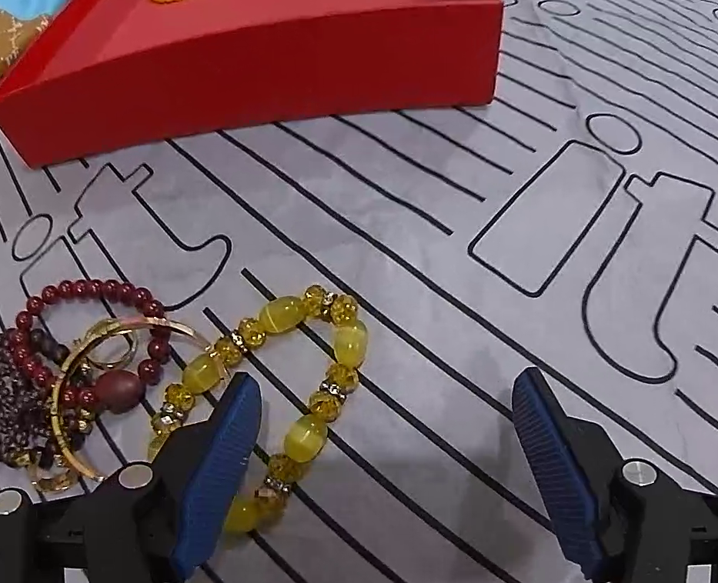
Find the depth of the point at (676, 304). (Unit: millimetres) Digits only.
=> 135
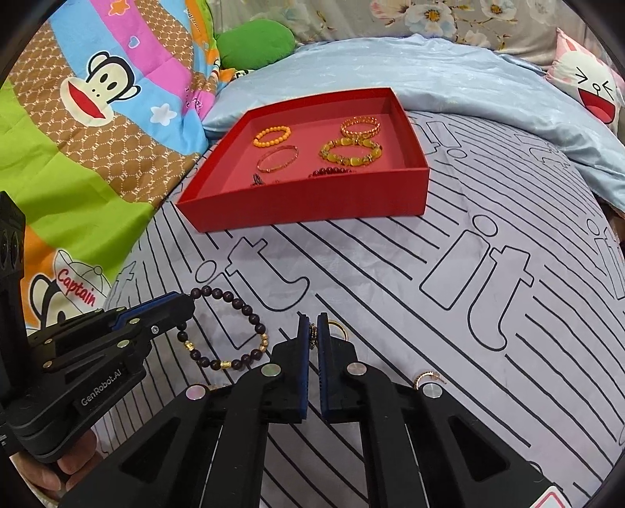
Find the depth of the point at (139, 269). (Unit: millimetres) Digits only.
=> 255
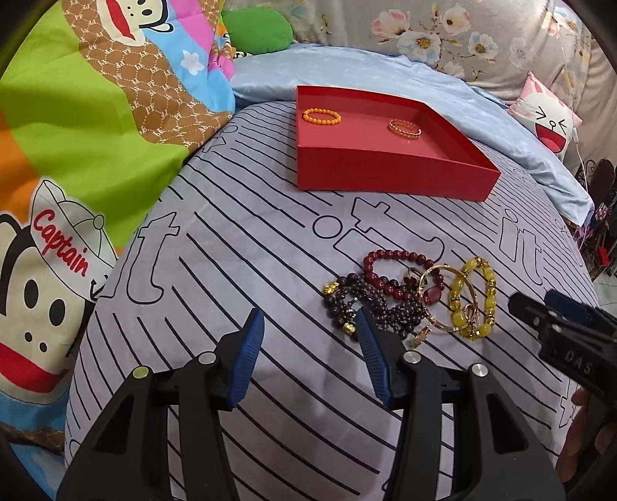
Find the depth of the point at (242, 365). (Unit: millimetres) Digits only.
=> 80
